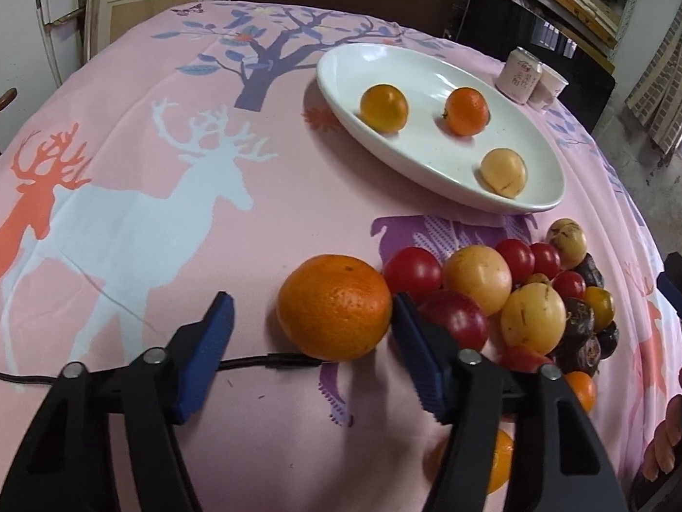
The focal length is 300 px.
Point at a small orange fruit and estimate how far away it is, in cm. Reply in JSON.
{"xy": [333, 301], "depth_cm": 10.4}
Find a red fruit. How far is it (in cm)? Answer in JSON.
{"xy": [451, 310], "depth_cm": 11.2}
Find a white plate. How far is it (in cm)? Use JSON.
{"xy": [443, 162], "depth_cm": 21.7}
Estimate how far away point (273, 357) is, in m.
0.120
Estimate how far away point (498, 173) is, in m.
0.190
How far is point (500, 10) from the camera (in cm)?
169.4
